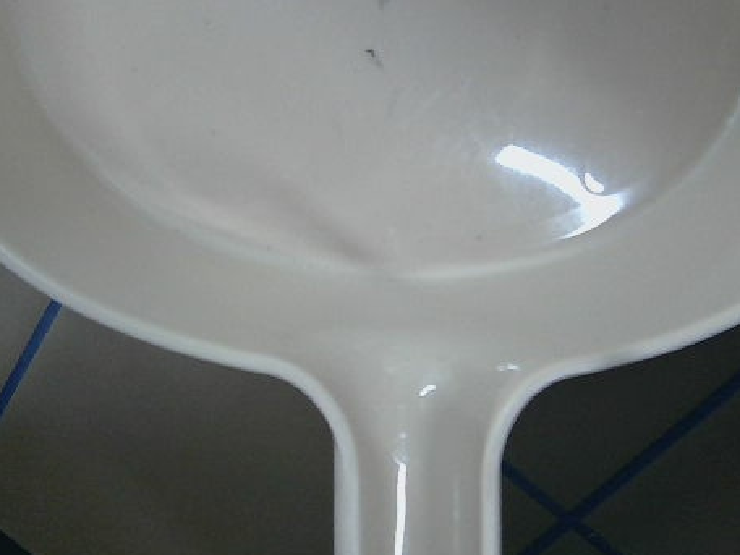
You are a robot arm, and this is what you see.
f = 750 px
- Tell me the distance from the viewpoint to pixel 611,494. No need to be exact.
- 512 mm
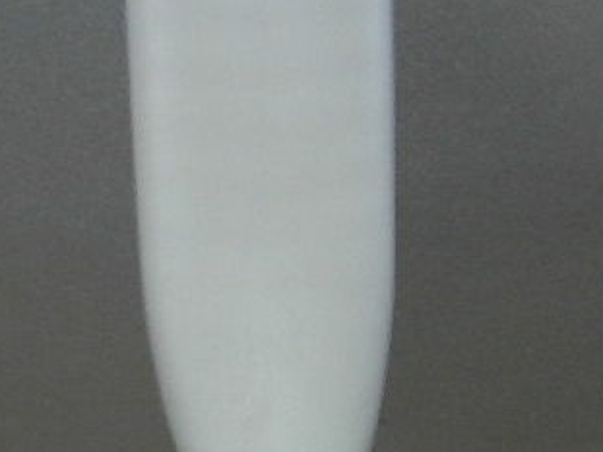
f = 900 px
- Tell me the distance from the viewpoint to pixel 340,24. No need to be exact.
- 136 mm
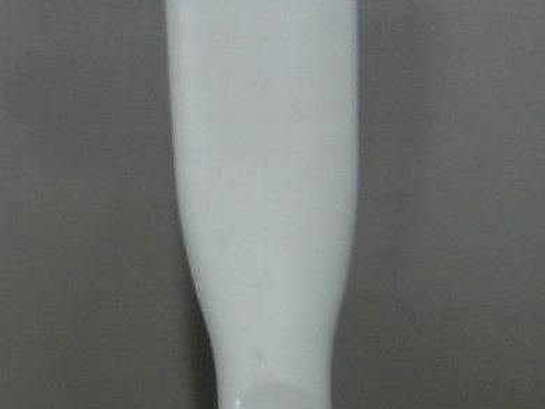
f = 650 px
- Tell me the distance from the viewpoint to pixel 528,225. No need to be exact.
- 334 mm
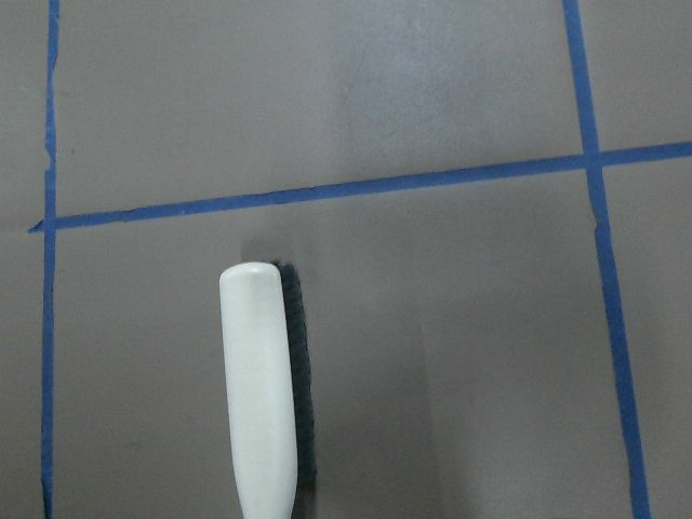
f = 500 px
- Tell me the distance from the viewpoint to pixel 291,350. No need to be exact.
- 350 mm
